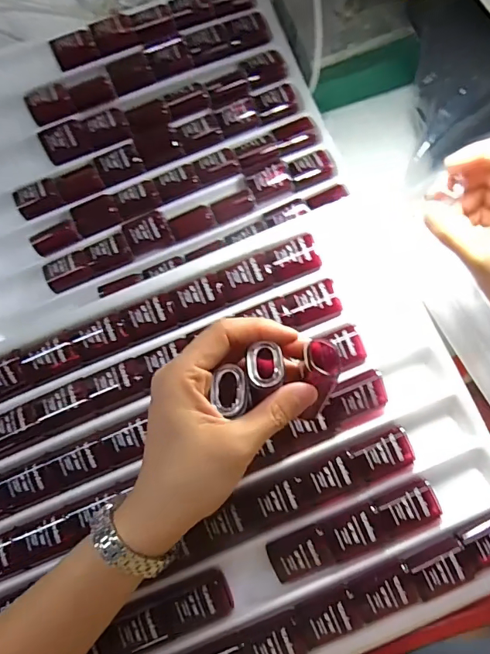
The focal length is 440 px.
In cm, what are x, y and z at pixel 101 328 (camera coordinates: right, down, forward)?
(-10.8, 0.5, 35.3)

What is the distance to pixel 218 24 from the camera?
508 mm

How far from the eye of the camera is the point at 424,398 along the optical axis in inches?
12.17

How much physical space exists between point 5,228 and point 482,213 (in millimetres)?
469

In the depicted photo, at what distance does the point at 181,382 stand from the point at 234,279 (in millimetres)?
142

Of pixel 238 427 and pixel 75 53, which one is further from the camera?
pixel 75 53

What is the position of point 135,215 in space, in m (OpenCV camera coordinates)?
(-0.104, -0.103, 0.461)

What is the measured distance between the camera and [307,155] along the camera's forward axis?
45.8 centimetres

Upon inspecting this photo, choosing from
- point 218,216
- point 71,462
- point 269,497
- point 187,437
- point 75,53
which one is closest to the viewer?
point 187,437

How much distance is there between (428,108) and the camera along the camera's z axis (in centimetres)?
46.5

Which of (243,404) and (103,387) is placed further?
(103,387)

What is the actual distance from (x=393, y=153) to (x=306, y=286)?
9.59 inches

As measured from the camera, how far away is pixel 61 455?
0.32m

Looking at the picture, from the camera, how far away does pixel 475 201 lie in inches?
12.48

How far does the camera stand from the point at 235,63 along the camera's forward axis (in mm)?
501

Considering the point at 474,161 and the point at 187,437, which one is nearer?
the point at 187,437

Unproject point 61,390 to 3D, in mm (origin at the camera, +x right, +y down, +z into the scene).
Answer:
(-135, 51, 336)

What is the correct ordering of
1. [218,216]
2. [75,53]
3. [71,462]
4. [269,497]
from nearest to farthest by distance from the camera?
[269,497] → [71,462] → [218,216] → [75,53]

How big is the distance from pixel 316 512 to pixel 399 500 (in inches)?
2.26

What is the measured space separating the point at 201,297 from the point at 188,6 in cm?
34.6

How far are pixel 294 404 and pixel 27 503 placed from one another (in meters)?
0.22

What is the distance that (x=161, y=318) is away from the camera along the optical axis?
0.35 metres

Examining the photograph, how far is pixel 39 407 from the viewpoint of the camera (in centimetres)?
34.1
